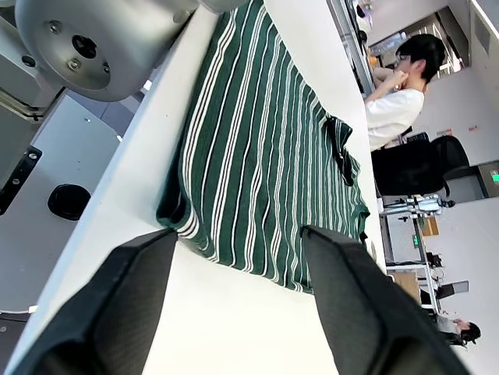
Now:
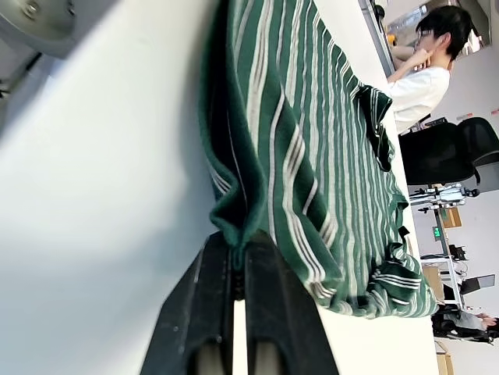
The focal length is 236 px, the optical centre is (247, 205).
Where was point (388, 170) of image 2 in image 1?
[352, 185]
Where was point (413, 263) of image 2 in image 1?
hidden
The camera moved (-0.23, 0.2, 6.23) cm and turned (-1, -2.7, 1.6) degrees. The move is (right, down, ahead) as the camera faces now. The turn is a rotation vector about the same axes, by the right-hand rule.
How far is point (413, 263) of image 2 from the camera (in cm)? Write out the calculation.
Same point in image 1: hidden, so can't triangulate
Estimated depth ≈ 32.9 cm
